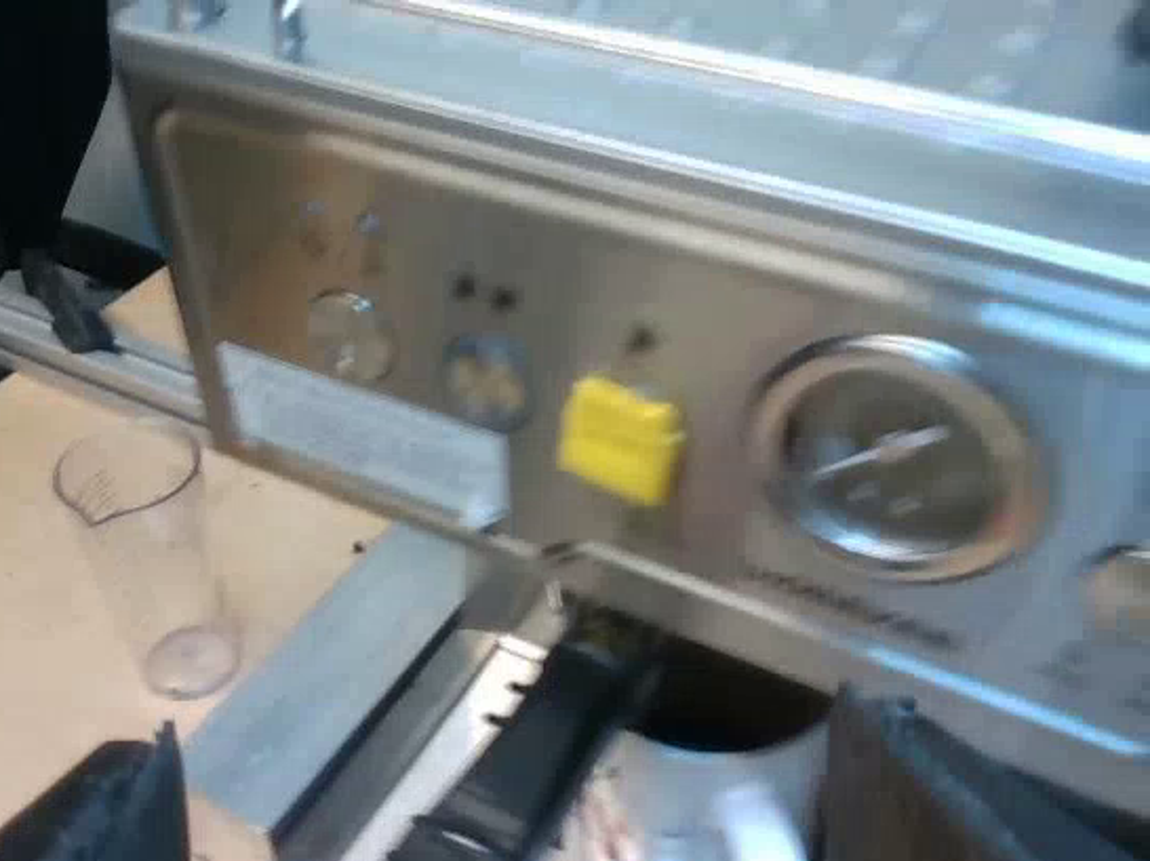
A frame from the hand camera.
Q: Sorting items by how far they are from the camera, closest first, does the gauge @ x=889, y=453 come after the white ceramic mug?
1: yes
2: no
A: 2
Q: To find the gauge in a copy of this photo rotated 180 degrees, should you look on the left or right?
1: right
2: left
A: 2
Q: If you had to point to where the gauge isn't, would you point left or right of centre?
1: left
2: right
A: 1
